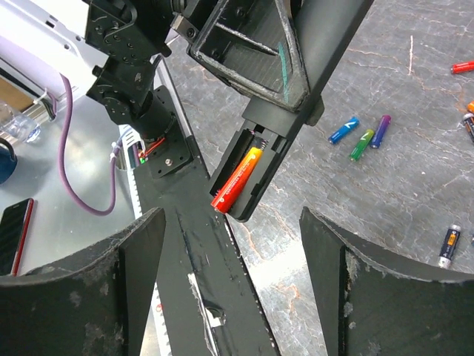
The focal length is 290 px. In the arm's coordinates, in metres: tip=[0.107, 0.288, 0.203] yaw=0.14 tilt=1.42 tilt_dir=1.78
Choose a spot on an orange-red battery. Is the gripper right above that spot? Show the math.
Orange-red battery: at (232, 188)
Where the gripper would land: (303, 280)
Offset right in the picture: about -0.002 m
Offset up in the picture: about 0.020 m
Picture right, in the arm's axes = (cos(yaw), sin(yaw)) = (cos(0.14), sin(0.14)) = (0.990, 0.140)
Picture up, in the arm's axes = (-sin(yaw), cos(yaw)) = (-0.140, 0.990)
Move = offset right * picture right + offset up * picture up = -0.002 * (0.990, 0.140) + 0.020 * (-0.140, 0.990) = (-0.005, 0.020) m
Target = tip + move = (0.107, 0.288) + (-0.005, 0.020) = (0.102, 0.308) m
Length of the move = sqrt((-0.005)^2 + 0.020^2) = 0.021 m
Lined up (within 0.02 m)? 0.021 >= 0.02, so no
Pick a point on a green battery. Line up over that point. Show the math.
Green battery: at (359, 148)
Where the gripper would land: (303, 280)
Offset right in the picture: about 0.085 m
Offset up in the picture: about 0.137 m
Picture right, in the arm's axes = (cos(yaw), sin(yaw)) = (cos(0.14), sin(0.14)) = (0.990, 0.140)
Picture up, in the arm's axes = (-sin(yaw), cos(yaw)) = (-0.140, 0.990)
Move = offset right * picture right + offset up * picture up = 0.085 * (0.990, 0.140) + 0.137 * (-0.140, 0.990) = (0.065, 0.148) m
Target = tip + move = (0.107, 0.288) + (0.065, 0.148) = (0.172, 0.436) m
Length of the move = sqrt(0.065^2 + 0.148^2) = 0.162 m
Lined up already (within 0.02 m)? 0.162 >= 0.02, so no
